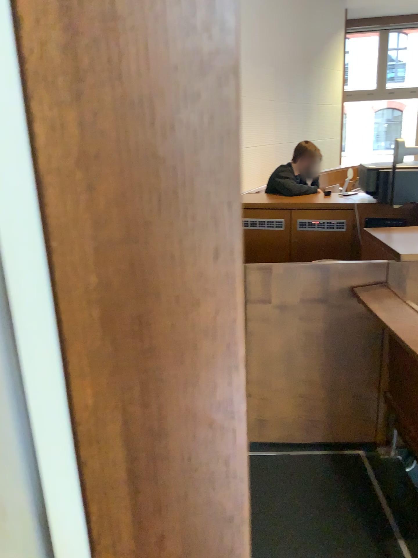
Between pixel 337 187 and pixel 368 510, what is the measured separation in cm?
234

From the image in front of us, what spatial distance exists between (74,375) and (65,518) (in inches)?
4.8

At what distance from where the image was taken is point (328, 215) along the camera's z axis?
320cm

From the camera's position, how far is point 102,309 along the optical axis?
27 centimetres

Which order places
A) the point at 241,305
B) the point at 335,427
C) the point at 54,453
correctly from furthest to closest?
the point at 335,427 > the point at 241,305 > the point at 54,453

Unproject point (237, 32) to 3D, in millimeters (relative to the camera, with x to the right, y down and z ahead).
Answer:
(16, -128, 247)

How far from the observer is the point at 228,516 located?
0.33m

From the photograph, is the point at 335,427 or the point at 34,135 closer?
the point at 34,135

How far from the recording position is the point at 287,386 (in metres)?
2.04

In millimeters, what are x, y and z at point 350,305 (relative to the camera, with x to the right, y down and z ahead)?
(591, 134, 1923)

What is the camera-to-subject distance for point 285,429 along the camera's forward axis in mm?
2107

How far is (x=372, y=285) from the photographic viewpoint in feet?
6.10

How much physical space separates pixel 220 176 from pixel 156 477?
198 mm

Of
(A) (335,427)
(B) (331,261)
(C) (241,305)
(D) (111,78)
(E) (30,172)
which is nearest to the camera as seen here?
(D) (111,78)

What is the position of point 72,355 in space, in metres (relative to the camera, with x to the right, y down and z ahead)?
(-0.08, 0.05, 0.28)

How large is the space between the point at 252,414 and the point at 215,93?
2010mm

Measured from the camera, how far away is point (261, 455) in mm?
2066

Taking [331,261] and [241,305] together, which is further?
[331,261]

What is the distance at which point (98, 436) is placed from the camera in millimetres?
293

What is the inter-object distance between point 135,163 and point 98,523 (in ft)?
0.80

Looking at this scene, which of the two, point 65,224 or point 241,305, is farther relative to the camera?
point 241,305

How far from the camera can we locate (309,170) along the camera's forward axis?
384 centimetres

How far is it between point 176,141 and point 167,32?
0.05 m
